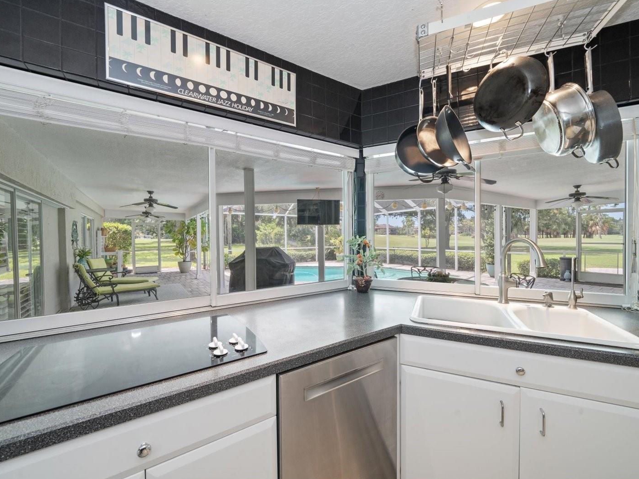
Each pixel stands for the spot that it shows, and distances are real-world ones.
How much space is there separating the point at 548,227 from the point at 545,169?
35cm

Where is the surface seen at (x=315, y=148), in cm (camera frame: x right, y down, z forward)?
(-3, -65, 247)

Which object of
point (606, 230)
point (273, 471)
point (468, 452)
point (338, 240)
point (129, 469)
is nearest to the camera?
point (129, 469)

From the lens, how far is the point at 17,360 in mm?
1151

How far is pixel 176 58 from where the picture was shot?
1715 millimetres

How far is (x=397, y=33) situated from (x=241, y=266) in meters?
1.60

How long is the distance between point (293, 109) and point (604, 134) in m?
1.60

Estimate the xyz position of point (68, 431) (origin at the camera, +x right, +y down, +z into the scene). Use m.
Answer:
(-0.61, 0.47, 0.83)

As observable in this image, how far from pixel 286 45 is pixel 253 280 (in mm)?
1420

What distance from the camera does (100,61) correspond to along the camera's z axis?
1.50 metres

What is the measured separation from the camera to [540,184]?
7.05ft

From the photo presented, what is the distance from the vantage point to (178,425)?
39.5 inches

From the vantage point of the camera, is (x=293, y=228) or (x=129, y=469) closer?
(x=129, y=469)

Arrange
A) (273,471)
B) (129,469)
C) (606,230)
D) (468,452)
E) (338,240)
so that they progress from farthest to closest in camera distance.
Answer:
(338,240) > (606,230) > (468,452) > (273,471) > (129,469)

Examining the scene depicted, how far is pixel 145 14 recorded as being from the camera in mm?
1617

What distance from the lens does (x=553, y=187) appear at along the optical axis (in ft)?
6.91

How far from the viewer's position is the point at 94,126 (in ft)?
5.05

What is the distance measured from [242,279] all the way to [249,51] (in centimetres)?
135

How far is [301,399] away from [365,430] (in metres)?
0.43

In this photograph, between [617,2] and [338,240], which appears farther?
[338,240]

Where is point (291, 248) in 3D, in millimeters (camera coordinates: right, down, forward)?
(-202, 66, 2451)

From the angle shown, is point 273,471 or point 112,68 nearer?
point 273,471

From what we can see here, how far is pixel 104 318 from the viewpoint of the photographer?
1.63m
